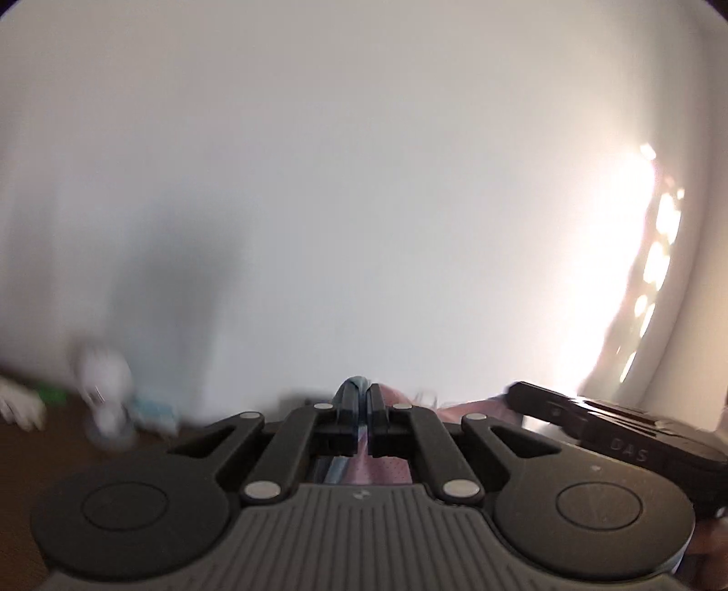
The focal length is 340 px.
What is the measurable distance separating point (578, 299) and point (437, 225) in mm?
372

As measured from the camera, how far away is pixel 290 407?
20.49 inches

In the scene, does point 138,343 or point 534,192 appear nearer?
point 138,343

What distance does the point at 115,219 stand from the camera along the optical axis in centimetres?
36.5

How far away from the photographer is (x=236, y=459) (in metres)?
0.07

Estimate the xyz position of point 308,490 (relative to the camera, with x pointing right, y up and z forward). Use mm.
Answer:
(-11, -37, 60)

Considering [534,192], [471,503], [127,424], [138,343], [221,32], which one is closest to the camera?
[471,503]

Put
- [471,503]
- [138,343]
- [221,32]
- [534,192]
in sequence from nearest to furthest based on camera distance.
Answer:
[471,503] < [221,32] < [138,343] < [534,192]

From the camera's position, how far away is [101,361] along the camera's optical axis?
0.33 meters

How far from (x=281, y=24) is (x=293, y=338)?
45.5cm

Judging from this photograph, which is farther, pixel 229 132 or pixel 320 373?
pixel 320 373

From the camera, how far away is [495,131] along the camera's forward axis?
450mm

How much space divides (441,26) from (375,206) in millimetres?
316

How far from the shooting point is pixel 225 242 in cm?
42.0

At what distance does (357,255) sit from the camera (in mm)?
469

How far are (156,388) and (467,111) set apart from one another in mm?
641

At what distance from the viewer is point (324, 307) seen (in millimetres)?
482

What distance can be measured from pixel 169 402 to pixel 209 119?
422 mm

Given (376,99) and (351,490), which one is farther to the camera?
(376,99)

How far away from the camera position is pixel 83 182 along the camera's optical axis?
1.084 ft

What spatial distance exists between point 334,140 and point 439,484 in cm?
43.4

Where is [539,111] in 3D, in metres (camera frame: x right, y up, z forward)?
(0.305, 0.335, 0.454)

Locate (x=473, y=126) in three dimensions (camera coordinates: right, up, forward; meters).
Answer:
(0.168, 0.271, 0.441)
